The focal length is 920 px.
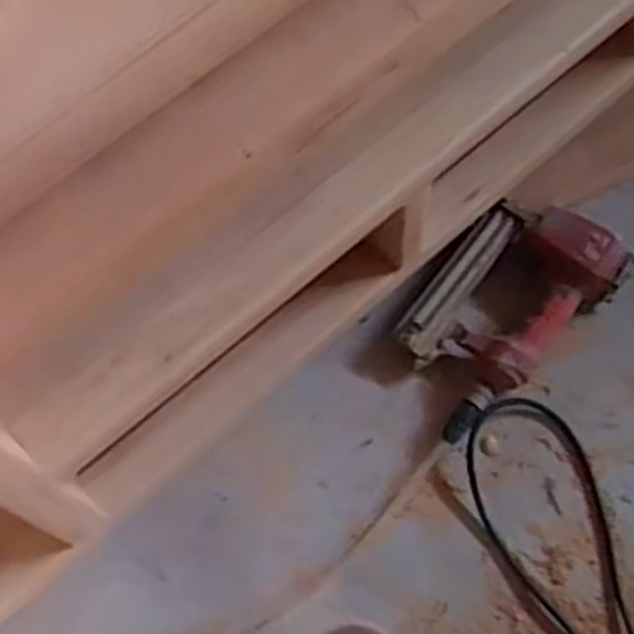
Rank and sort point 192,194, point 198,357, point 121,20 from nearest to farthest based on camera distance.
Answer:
1. point 121,20
2. point 192,194
3. point 198,357

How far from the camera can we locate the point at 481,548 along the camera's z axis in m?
0.848

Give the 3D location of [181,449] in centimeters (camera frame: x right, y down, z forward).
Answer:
(-12.6, 12.3, 86.8)

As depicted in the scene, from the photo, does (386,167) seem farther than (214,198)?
Yes

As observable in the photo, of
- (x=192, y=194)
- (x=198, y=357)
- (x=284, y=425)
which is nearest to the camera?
(x=192, y=194)

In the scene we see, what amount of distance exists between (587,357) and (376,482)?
0.848 ft

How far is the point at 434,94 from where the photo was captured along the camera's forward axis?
761 mm

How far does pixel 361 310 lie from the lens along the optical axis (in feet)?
3.008

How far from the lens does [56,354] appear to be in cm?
68.9

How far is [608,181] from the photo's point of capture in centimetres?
103.6

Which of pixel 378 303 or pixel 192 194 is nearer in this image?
pixel 192 194

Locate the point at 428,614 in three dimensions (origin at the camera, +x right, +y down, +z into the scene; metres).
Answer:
(0.102, 0.273, 0.833)

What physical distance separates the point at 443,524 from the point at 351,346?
199mm

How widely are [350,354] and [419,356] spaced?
70 millimetres

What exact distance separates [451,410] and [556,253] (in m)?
0.192

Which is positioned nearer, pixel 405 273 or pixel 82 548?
pixel 82 548

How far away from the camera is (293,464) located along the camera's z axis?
2.973 feet

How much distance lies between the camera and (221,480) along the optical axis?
0.902 metres

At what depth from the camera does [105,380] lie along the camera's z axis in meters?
0.700

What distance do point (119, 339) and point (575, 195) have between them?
0.584 metres

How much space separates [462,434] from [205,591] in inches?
11.22

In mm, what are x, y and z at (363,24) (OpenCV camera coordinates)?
(27, -166, 528)

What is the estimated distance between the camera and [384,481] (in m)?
0.889
